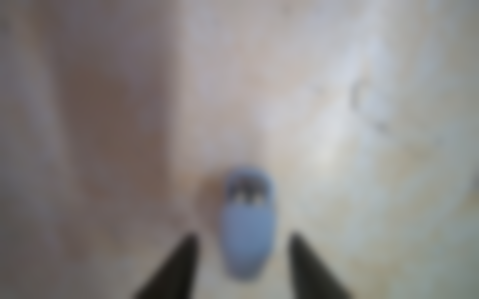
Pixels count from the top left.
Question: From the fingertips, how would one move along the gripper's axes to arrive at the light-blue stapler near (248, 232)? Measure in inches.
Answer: 0.1in to the right, then 1.1in up, then 0.6in back

